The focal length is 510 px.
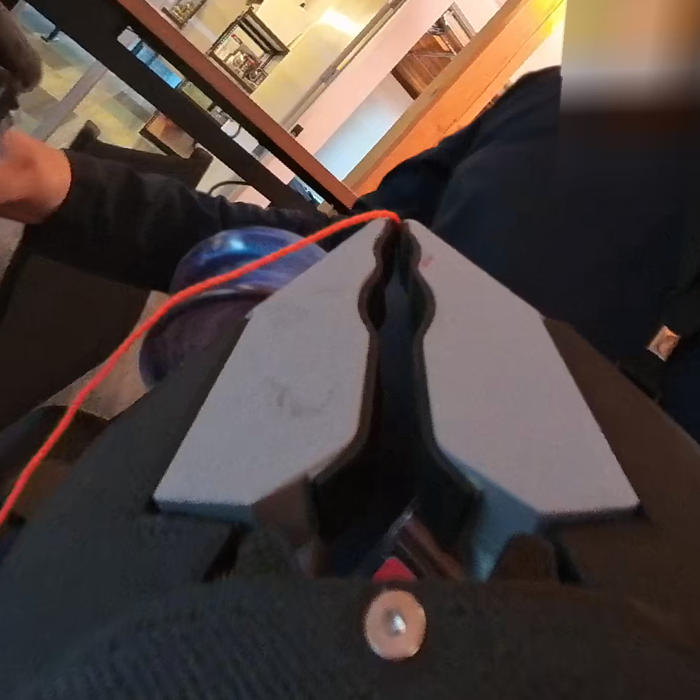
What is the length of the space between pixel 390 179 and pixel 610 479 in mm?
374

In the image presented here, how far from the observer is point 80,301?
0.737 m

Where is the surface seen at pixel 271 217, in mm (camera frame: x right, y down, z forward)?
(-71, -128, 471)

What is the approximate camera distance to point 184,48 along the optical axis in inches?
33.51

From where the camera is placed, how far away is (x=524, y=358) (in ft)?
0.279

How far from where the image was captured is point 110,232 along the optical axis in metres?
0.397

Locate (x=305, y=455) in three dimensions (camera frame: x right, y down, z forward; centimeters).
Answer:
(-0.5, 1.4, 7.4)

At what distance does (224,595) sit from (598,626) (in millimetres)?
37

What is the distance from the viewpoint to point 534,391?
0.261 ft

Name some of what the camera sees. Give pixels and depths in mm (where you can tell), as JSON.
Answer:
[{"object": "red string", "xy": [70, 412]}, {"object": "blue translucent yoyo", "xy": [214, 255], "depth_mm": 172}]

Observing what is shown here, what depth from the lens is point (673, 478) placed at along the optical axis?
2.64 inches

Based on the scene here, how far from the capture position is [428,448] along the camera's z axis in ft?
0.241

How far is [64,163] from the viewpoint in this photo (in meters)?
0.369
